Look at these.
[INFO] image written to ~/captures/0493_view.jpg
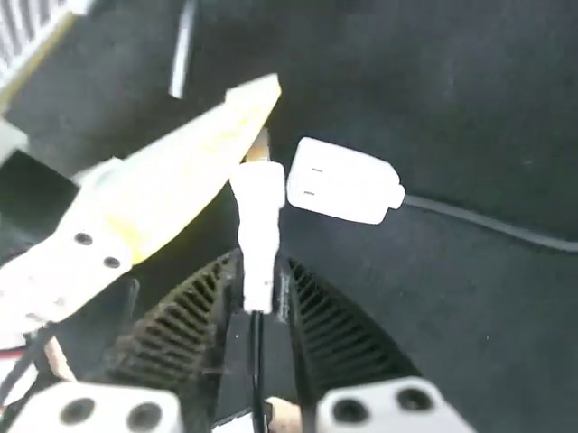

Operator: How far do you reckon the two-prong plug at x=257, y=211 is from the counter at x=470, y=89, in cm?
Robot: 12.5 cm
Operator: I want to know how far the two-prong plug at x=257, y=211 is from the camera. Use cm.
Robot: 12.6 cm
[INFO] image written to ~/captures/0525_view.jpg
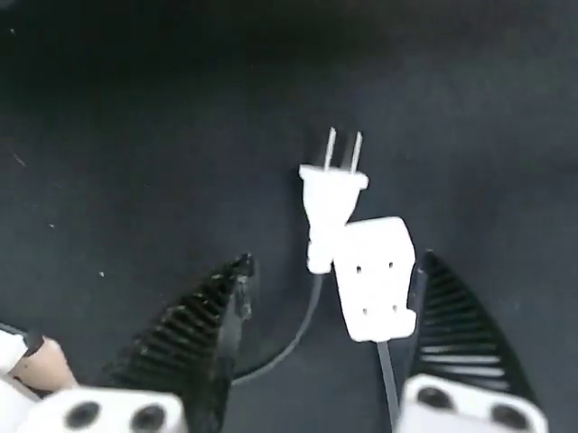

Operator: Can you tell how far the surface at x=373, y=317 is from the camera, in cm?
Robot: 17.4 cm
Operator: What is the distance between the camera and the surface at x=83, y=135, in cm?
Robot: 15.2 cm
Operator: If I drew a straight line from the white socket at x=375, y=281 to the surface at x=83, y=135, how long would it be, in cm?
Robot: 12.6 cm
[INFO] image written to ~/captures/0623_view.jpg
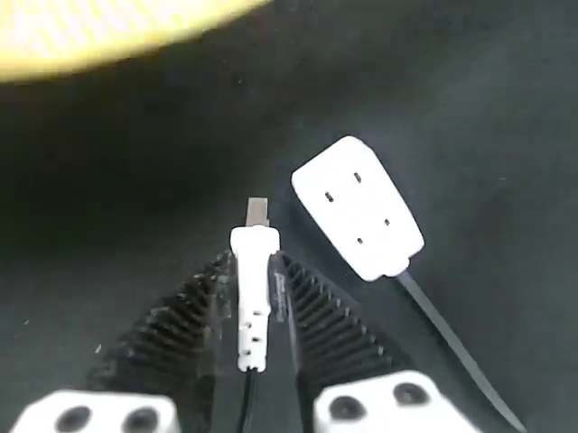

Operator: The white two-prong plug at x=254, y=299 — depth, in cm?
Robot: 12.5 cm
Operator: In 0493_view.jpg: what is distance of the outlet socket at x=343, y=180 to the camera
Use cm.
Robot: 19.0 cm
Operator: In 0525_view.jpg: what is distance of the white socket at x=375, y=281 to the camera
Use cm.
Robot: 16.7 cm
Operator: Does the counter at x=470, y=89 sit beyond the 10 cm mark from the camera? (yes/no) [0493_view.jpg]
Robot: yes
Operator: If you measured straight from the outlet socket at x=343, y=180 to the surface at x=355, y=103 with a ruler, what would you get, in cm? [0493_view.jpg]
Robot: 3.7 cm
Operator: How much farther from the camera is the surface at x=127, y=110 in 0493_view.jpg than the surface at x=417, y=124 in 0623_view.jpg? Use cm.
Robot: 4.4 cm
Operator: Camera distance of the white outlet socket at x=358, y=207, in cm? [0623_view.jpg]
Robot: 14.5 cm
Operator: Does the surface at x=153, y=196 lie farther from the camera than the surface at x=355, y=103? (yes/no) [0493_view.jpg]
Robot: no
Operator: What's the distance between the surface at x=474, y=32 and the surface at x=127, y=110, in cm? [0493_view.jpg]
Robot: 16.2 cm
